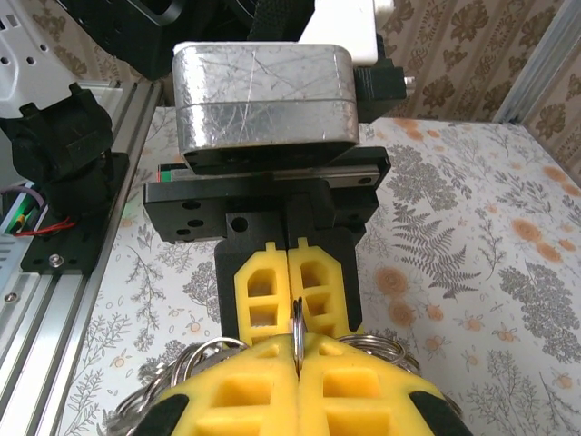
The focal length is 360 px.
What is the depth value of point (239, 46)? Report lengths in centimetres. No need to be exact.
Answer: 8cm.
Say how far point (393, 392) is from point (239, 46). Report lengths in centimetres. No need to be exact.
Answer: 8cm.
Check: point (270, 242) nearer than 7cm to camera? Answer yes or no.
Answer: No.
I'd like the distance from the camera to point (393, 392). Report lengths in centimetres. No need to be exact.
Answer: 6cm.
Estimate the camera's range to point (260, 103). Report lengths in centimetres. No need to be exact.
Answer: 8cm.
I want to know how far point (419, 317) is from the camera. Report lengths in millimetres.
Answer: 386mm.
